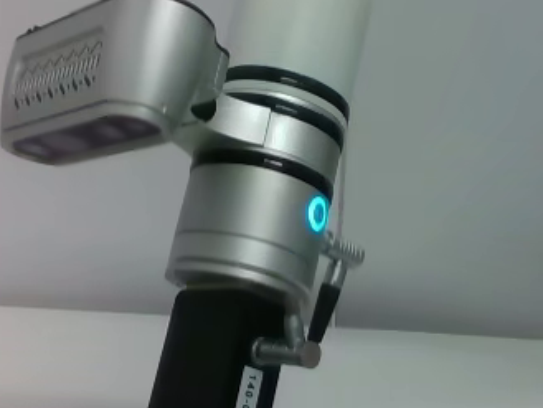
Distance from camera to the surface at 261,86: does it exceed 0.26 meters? yes
